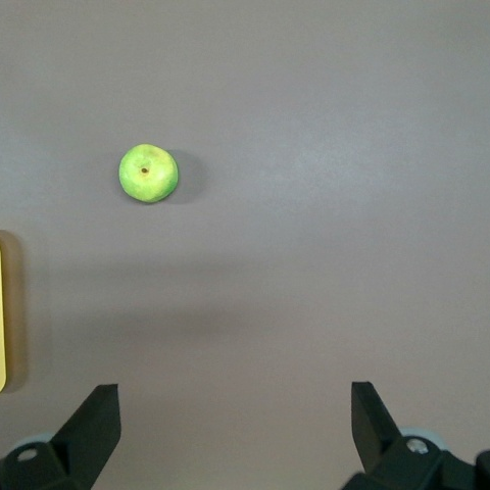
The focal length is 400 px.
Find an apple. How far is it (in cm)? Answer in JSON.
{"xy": [149, 174], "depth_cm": 54.0}
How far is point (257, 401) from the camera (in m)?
0.644
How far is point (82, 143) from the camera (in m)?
0.598
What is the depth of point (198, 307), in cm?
62.7
